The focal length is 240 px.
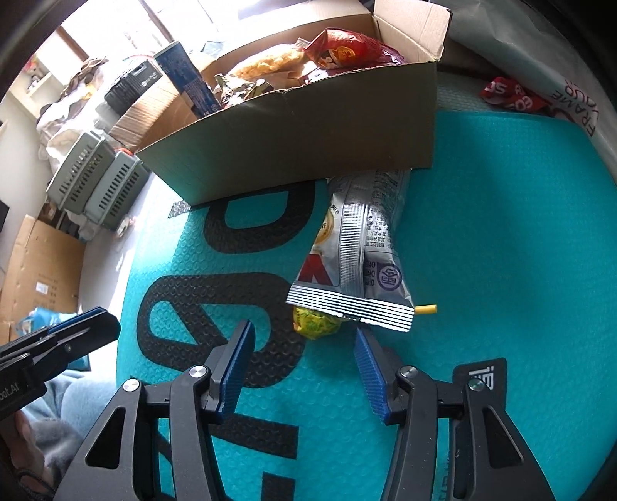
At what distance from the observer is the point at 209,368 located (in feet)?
0.26

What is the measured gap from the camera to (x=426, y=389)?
6.6 centimetres

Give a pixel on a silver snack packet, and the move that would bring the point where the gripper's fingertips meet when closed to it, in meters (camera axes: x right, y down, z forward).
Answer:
[363, 251], offset (0.025, -0.042, -0.028)

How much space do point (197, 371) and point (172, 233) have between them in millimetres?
184

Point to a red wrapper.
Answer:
(509, 94)

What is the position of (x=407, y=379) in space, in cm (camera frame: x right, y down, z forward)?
(3.7, 4.2, 7.2)

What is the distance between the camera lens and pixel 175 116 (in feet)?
0.62

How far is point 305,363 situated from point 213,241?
0.12 meters

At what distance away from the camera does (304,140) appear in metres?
0.14

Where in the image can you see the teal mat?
[501,231]

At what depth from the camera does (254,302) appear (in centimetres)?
15.8

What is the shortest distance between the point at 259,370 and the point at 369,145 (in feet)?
0.53

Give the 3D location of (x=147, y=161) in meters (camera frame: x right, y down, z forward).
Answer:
(-0.132, -0.086, 0.155)

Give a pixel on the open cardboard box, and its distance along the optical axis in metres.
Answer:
(309, 135), 0.131 metres

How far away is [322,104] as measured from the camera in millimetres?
108

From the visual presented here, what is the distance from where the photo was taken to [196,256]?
19.0cm

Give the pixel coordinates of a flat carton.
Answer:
(39, 270)

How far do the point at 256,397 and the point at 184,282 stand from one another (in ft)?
0.37

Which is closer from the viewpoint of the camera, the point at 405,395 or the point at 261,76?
the point at 405,395

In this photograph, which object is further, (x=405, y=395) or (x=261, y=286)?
(x=261, y=286)

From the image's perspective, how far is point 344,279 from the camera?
10.8 cm

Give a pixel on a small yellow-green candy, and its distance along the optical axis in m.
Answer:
(316,324), 0.118 m

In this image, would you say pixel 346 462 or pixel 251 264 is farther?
pixel 251 264
